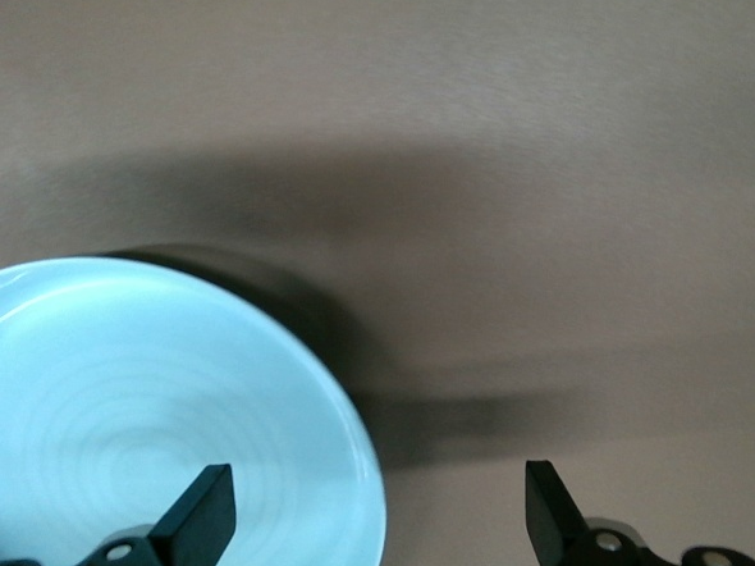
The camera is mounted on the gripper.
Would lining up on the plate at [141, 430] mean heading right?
no
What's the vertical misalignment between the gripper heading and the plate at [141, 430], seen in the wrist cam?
up 4 mm
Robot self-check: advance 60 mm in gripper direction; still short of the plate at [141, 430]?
no
